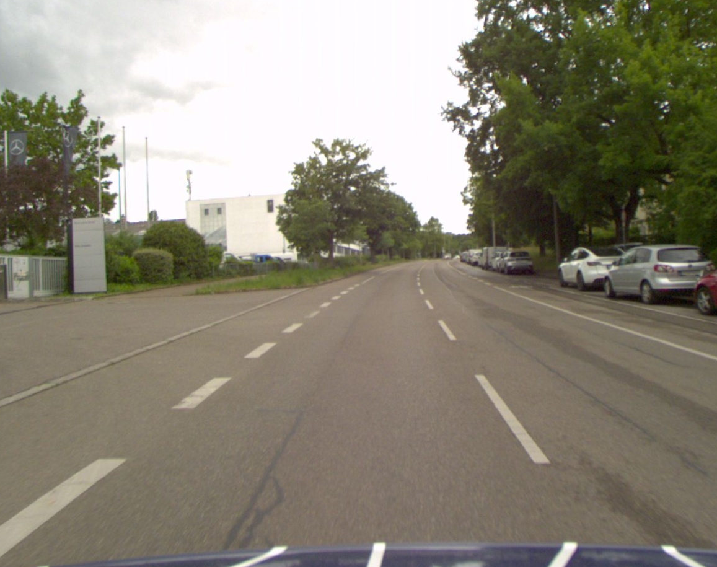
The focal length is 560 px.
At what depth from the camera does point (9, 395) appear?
7406 mm

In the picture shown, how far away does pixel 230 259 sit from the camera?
1565 inches

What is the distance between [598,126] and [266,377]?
27775mm

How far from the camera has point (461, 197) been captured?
186 ft

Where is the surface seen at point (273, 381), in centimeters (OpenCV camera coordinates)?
(-114, 134, 790)

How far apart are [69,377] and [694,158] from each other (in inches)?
697

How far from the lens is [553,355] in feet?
28.2

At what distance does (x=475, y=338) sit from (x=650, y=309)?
6062mm

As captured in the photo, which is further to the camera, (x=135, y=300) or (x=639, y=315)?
(x=135, y=300)

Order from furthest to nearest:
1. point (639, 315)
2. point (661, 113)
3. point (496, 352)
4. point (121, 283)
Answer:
1. point (121, 283)
2. point (661, 113)
3. point (639, 315)
4. point (496, 352)

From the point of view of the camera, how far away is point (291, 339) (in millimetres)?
11693

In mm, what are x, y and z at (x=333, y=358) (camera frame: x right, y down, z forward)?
(-399, 1234, 9436)

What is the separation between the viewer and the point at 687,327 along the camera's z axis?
35.4ft

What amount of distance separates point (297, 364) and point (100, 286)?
17.1 metres

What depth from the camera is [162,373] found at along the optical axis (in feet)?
28.3

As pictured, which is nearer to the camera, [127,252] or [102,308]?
[102,308]

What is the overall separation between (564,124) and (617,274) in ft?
35.6

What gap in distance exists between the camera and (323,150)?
50543mm

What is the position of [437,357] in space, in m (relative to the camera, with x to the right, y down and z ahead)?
(1.26, 1.15, 8.86)

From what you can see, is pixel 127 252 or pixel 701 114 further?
pixel 127 252

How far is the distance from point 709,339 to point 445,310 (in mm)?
7053

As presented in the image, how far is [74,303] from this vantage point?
69.1ft

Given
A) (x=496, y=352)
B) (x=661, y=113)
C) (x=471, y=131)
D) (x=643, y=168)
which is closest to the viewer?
(x=496, y=352)
